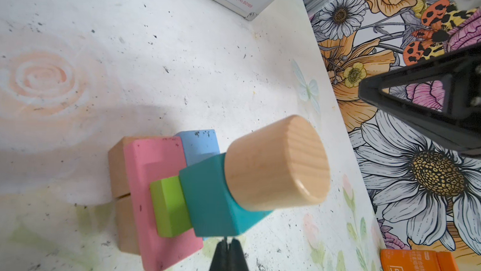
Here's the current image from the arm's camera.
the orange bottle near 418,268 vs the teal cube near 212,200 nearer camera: The teal cube.
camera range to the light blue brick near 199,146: 134 mm.
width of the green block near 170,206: 15 mm.
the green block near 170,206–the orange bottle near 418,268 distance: 511 mm.
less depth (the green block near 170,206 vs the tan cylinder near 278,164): The tan cylinder.
